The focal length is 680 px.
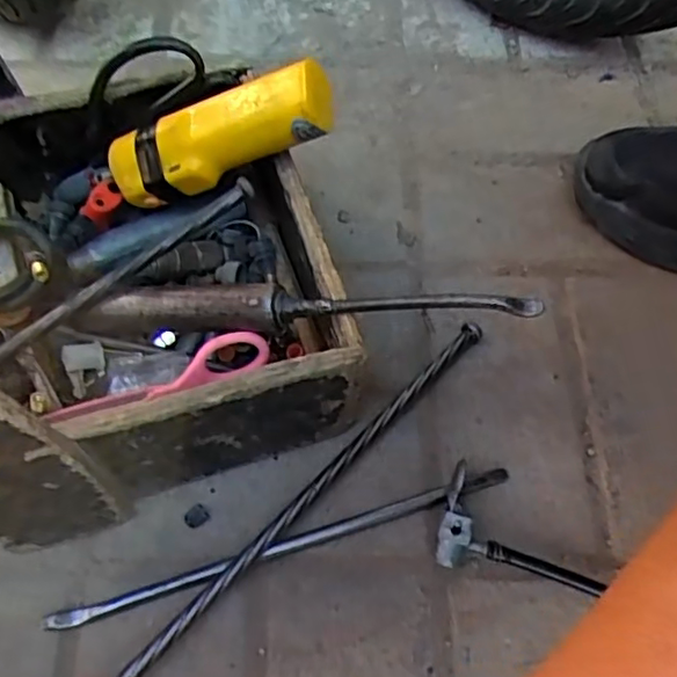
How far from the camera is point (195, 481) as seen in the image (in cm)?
40.3

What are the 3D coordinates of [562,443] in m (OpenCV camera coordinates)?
(0.138, 0.064, 0.420)

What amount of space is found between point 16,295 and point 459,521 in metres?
0.275

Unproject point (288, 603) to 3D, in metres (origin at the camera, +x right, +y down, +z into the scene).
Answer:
(-0.027, 0.144, 0.372)

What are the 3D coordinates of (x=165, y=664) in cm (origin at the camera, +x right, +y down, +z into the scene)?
(-9.0, 17.0, 35.7)

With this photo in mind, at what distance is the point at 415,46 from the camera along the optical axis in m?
0.572

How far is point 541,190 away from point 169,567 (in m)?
0.362

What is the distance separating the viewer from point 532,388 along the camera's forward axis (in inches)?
17.16

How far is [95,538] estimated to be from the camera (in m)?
0.390

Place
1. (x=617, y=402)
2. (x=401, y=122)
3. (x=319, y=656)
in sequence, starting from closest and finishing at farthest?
(x=319, y=656) → (x=617, y=402) → (x=401, y=122)

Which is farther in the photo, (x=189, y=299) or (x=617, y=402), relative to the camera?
(x=617, y=402)

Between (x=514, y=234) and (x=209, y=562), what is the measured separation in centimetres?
30.0

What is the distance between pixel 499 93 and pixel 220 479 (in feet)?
1.240

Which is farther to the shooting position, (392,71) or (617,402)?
(392,71)

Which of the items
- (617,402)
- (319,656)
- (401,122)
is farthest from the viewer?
(401,122)

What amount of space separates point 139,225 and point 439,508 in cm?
25.0

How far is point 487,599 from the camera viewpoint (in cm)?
37.8

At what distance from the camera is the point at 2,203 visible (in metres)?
0.421

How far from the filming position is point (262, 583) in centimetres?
37.7

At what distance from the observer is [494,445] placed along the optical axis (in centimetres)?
41.8

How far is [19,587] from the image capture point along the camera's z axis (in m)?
0.378

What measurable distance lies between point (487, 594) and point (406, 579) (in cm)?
4.6

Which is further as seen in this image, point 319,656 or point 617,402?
point 617,402
